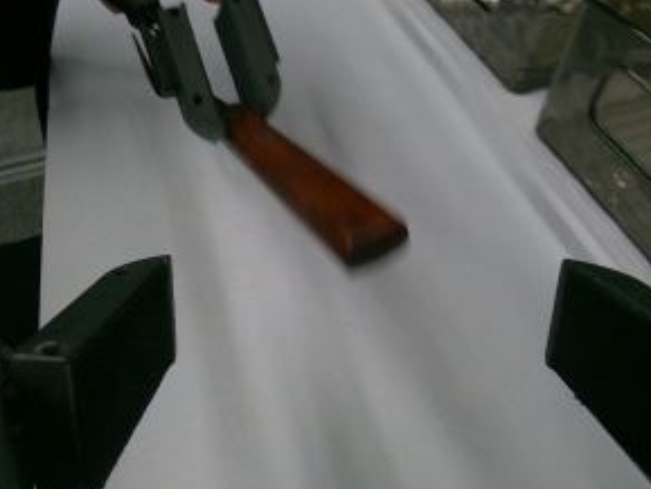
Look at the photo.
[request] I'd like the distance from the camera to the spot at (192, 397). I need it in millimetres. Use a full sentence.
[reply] The spot at (192, 397) appears at a camera distance of 190 mm.
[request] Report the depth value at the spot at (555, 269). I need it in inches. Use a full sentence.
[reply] From the lens, the spot at (555, 269) is about 8.6 in away.
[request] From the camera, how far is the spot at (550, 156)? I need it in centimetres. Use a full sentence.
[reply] From the viewpoint of this photo, the spot at (550, 156) is 26.0 cm away.
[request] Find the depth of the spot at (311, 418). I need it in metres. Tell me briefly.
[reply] The depth of the spot at (311, 418) is 0.184 m.
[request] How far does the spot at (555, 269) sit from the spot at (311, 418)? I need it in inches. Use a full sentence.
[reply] The vector from the spot at (311, 418) to the spot at (555, 269) has a length of 4.9 in.
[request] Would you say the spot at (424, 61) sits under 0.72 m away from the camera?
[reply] yes
